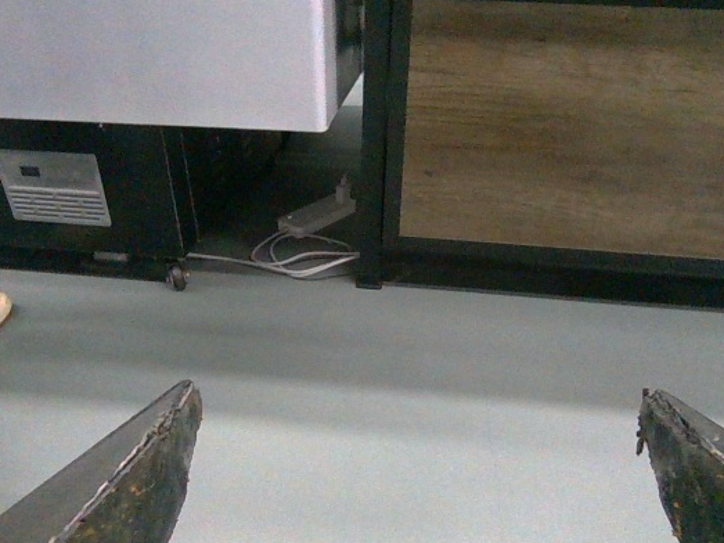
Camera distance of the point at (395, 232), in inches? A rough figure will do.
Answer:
Approx. 41in
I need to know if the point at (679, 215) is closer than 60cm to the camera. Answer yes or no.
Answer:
No
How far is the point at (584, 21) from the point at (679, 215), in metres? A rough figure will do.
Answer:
Approx. 0.38m
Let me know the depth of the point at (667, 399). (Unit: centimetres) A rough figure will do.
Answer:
Approx. 9cm
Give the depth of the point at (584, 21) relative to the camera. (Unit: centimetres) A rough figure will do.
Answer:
Approx. 83cm
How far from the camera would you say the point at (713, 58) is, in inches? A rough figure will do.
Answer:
Approx. 33in
